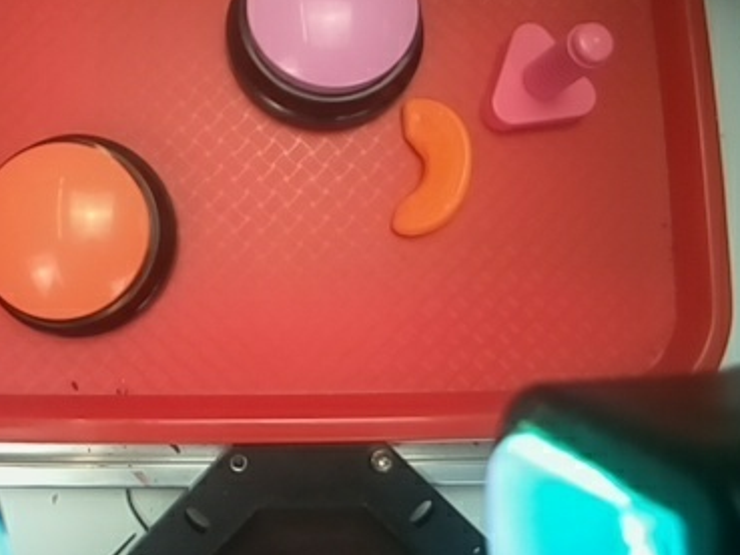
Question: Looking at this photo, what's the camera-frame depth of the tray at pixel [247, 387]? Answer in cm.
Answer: 29.4 centimetres

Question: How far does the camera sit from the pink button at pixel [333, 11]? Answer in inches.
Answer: 10.9 inches

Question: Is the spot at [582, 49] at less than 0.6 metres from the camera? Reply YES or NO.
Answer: YES

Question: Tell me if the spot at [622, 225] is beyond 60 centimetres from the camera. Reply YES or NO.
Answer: NO

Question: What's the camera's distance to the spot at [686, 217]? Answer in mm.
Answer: 326 millimetres

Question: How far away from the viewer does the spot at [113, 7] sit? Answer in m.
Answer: 0.290 metres

